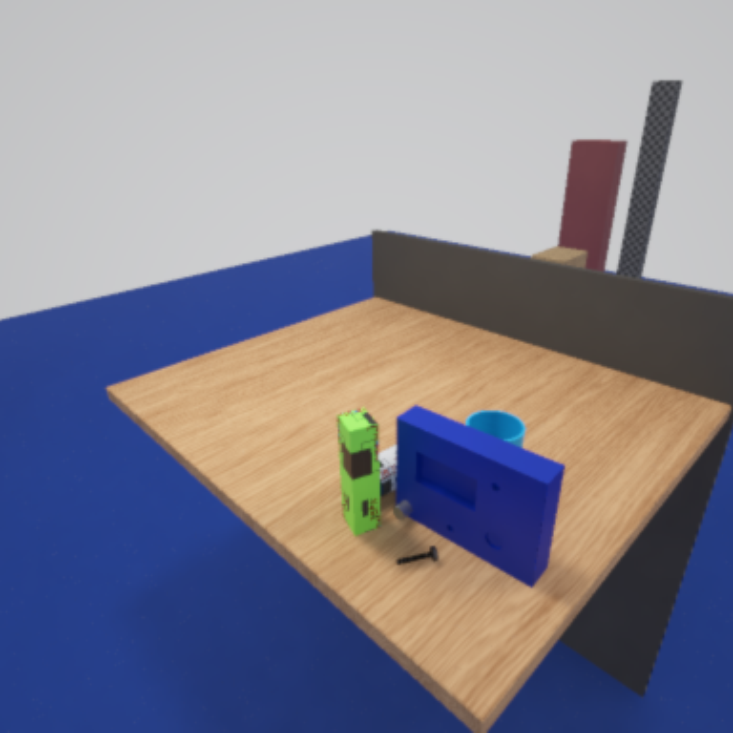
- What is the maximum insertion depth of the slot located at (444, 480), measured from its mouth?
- 1.5 centimeters
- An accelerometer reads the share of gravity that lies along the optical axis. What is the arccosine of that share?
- 64°
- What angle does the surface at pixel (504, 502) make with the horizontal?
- 90°
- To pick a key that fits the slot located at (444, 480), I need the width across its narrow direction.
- 4.9 centimeters
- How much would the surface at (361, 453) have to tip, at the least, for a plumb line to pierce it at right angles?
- 89°
